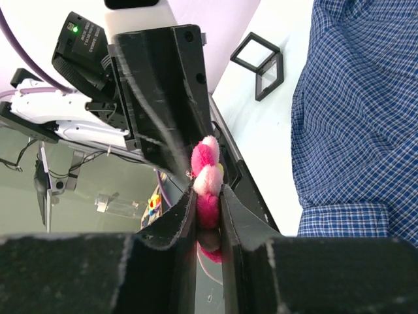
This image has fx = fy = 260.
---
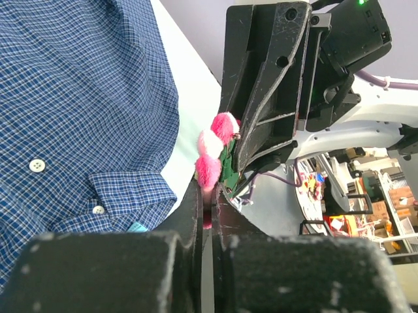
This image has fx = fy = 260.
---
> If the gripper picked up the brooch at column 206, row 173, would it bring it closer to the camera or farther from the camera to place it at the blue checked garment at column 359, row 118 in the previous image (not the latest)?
farther
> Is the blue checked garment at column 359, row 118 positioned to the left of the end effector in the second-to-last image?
no
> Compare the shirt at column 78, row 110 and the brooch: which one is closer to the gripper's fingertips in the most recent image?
the brooch
